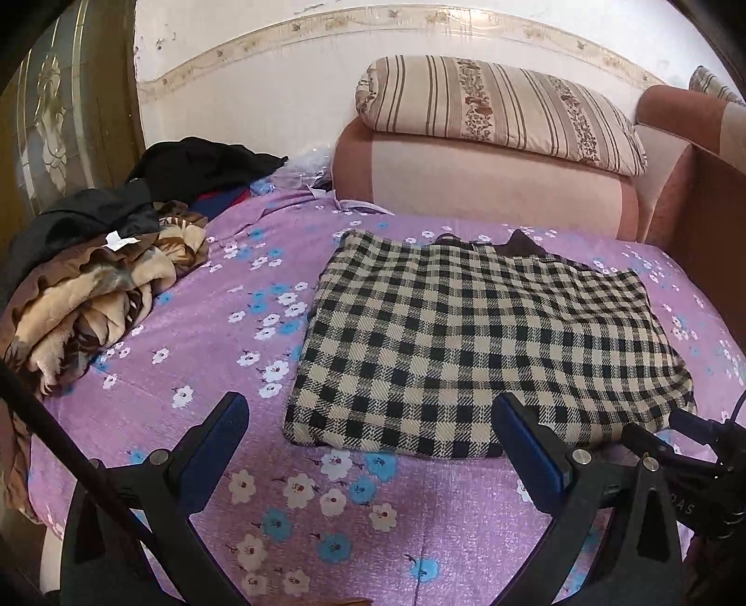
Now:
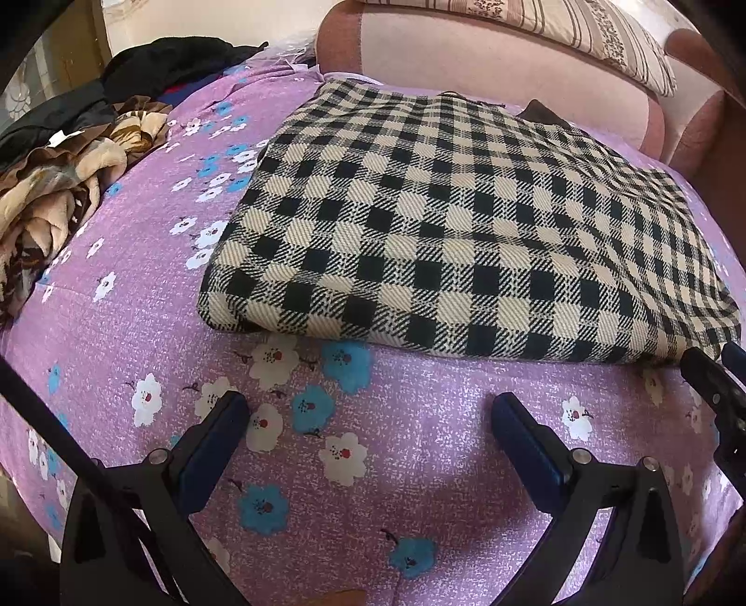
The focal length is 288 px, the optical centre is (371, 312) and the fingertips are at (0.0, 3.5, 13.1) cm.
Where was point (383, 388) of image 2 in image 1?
[404, 478]
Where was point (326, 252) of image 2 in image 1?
[366, 399]
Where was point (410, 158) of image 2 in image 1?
[418, 325]
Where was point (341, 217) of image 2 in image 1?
[376, 376]
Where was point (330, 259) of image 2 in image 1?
[369, 403]
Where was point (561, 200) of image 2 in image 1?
[523, 344]
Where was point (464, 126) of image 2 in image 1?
[457, 284]
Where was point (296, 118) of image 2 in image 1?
[333, 279]
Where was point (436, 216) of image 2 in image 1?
[435, 372]
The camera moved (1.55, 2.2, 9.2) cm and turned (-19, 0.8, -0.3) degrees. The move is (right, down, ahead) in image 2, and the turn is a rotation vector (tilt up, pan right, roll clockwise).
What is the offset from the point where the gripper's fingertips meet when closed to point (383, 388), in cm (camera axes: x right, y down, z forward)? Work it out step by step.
Same point in image 1: (404, 478)
Lens distortion: too large to triangulate
Estimated depth: about 11.6 cm
Right of the camera = (x - centre x) * depth / focal length = (383 - 371) * 11.6 / 288 = 0.5 cm
Down from the camera = (y - centre y) * depth / focal length = (388 - 312) * 11.6 / 288 = 3.1 cm
Offset = (right, down, depth) - fingertips = (0.5, 3.1, 11.6) - (0.0, 3.5, 13.1) = (0.5, -0.4, -1.5) cm
Between the fingers? yes
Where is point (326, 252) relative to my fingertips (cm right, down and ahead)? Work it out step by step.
Same point in image 1: (366, 399)
Lens distortion: too large to triangulate
Estimated depth: about 13.8 cm
Right of the camera = (x - centre x) * depth / focal length = (326 - 371) * 13.8 / 288 = -2.2 cm
Down from the camera = (y - centre y) * depth / focal length = (252 - 312) * 13.8 / 288 = -2.9 cm
Offset = (right, down, depth) - fingertips = (-2.2, -2.9, 13.8) - (0.0, 3.5, 13.1) = (-2.2, -6.4, 0.7) cm
Between the fingers? no
